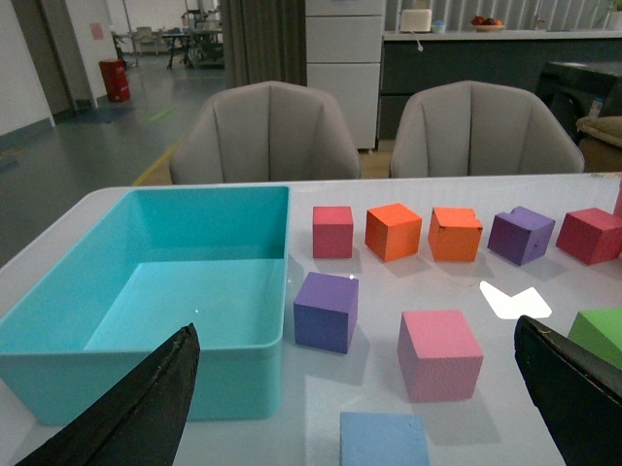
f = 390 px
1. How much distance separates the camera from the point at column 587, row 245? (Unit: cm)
56.1
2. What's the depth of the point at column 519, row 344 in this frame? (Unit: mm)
97
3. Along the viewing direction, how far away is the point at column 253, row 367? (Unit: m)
0.309
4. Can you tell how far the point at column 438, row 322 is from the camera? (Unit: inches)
14.7
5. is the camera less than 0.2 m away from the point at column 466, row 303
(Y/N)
N
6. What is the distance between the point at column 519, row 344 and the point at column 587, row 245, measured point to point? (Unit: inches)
22.9
